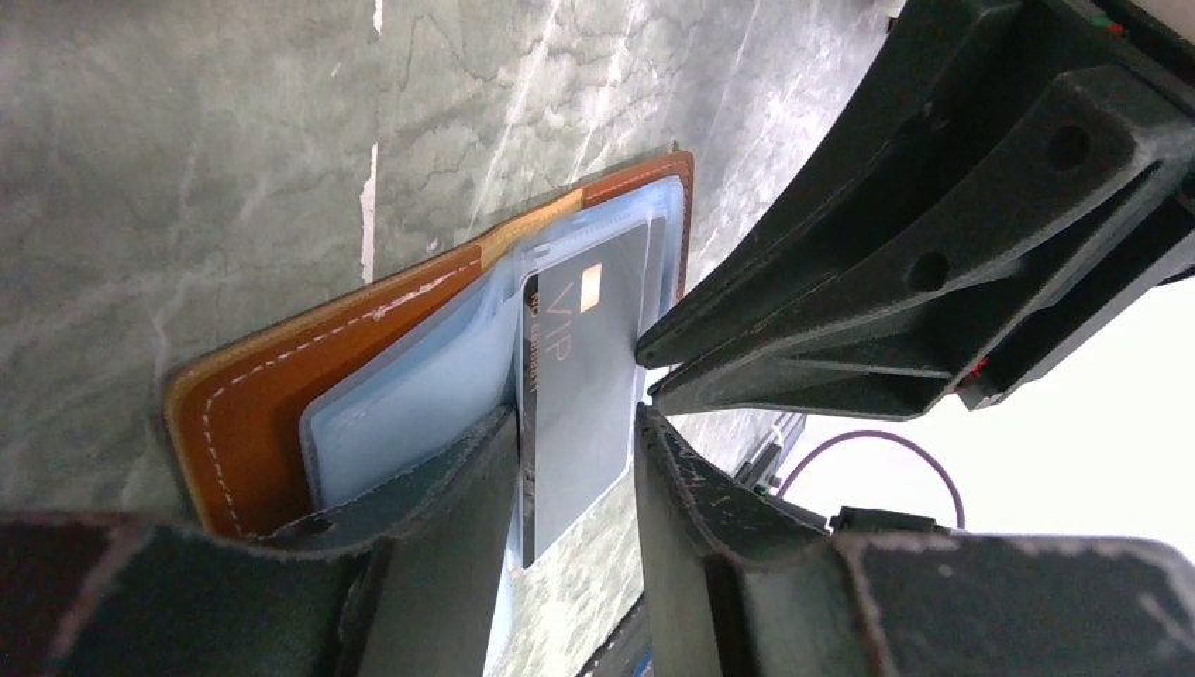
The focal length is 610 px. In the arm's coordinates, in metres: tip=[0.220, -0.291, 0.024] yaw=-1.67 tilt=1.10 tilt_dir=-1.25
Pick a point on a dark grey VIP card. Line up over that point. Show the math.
Dark grey VIP card: pixel (578, 381)
Where the gripper would land: (548, 405)
Gap right in the image ≈ 0.013 m
Gap up in the image ≈ 0.000 m
Image right, in the arm's axes = (cos(yaw), sin(yaw)) = (cos(-1.67), sin(-1.67)) = (-0.099, -0.995)
Image up, in the arm's axes = (-sin(yaw), cos(yaw)) = (0.995, -0.099)
Move = gap right · image right + gap up · image up = 0.013 · (-0.099, -0.995) + 0.000 · (0.995, -0.099) = (-0.001, -0.013) m
Target = tip + move = (0.220, -0.291) + (-0.001, -0.013) = (0.219, -0.304) m
Length of the move = √((-0.001)² + (-0.013)²) = 0.013 m
Lined up already (within 0.02 m)? 0.013 < 0.02, so yes
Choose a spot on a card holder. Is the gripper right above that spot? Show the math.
Card holder: pixel (254, 409)
Where the gripper would land: (548, 405)
Gap right in the image ≈ -0.064 m
Gap up in the image ≈ 0.036 m
Image right, in the arm's axes = (cos(yaw), sin(yaw)) = (cos(-1.67), sin(-1.67)) = (-0.099, -0.995)
Image up, in the arm's axes = (-sin(yaw), cos(yaw)) = (0.995, -0.099)
Move = gap right · image right + gap up · image up = -0.064 · (-0.099, -0.995) + 0.036 · (0.995, -0.099) = (0.042, 0.060) m
Target = tip + move = (0.220, -0.291) + (0.042, 0.060) = (0.262, -0.231) m
Length of the move = √(0.042² + 0.060²) = 0.073 m
Lined up (within 0.02 m)? 0.073 ≥ 0.02, so no
